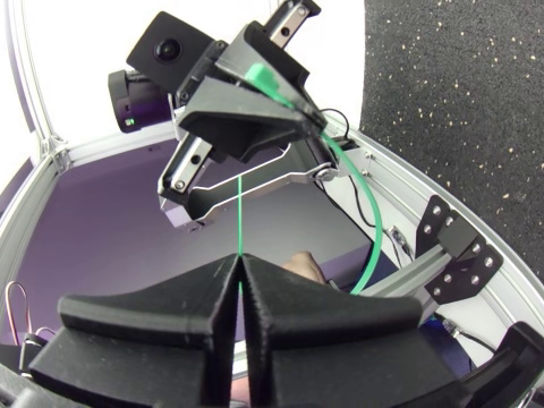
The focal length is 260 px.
Between the surface at column 291, row 170 and the surface at column 274, row 65, the object deeper in the scene is the surface at column 291, row 170.
Between the surface at column 181, row 283 and the surface at column 143, row 381, the object deeper in the scene is the surface at column 181, row 283.
Between the surface at column 438, row 197 and the surface at column 64, row 25, the object deeper in the scene is the surface at column 64, row 25.
Looking through the camera, the surface at column 405, row 252 is about eighteen inches away.
The actual distance between the surface at column 291, row 170 and the surface at column 143, row 381 is close to sixteen inches.
